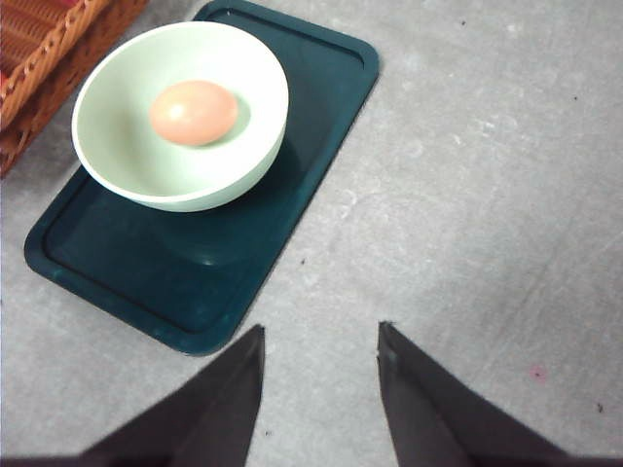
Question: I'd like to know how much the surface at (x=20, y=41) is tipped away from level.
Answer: 7°

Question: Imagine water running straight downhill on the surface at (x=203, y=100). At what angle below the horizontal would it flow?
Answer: 6°

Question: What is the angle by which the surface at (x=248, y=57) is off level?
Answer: 60°

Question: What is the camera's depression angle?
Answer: 69°

